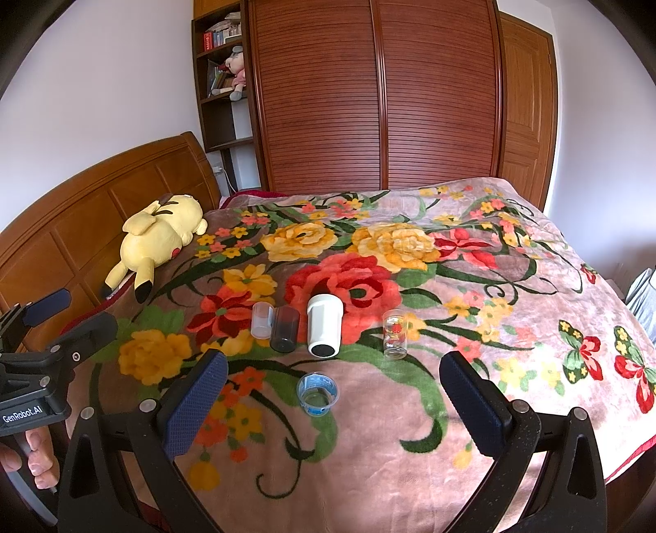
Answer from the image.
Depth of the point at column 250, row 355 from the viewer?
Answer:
0.596m
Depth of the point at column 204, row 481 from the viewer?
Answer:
0.353m
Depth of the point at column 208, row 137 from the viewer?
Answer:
1.157m
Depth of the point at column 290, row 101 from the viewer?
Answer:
1.108m
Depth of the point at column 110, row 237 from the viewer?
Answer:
0.627m
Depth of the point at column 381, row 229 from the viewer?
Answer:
1.020m
